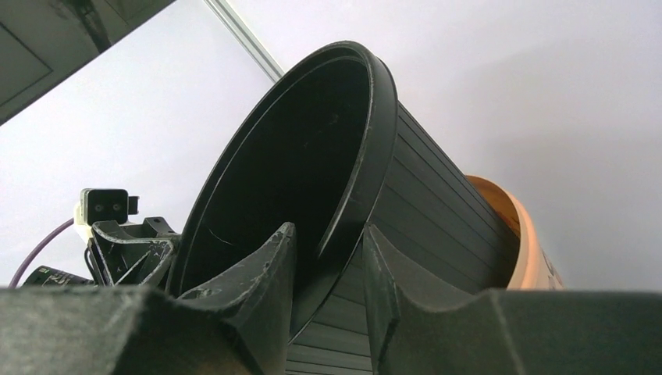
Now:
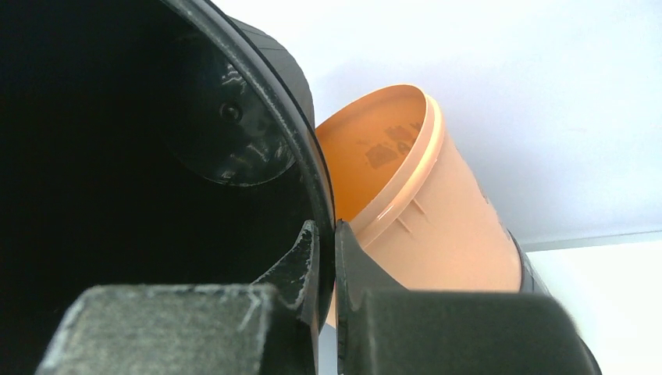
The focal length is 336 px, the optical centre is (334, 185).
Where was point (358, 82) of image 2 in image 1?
[473, 108]
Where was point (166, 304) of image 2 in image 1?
on the gripper
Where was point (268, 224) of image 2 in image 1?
hidden
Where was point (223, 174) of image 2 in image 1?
hidden
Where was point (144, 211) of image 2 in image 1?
hidden
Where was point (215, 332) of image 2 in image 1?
on the gripper
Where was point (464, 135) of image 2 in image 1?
[592, 187]
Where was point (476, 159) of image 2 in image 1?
[603, 214]
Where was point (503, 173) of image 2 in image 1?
[638, 237]
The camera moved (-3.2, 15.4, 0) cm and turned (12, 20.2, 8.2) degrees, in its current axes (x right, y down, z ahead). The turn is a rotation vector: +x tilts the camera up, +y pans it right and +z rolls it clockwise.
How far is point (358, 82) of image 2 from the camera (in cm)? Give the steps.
Match in image 1: (473, 108)
Lens distortion: small
Without the rotation = (473, 108) rotated by (-12, -20.2, -8.2) degrees = (339, 174)
Shift in y = 174 - 82 = 92 px
Pixels from centre = 174 - 185 = -11 px
Depth = (focal length · move down - pixels from centre · move ahead) / shift = (336 · 15.4 - (-11) · 0) / 92 = (5174.4 - 0) / 92 = 5174.4 / 92 = 56.2 cm
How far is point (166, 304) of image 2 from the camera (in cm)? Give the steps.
Match in image 1: it moves with the camera, so can't triangulate
Depth ≈ 3.2 cm
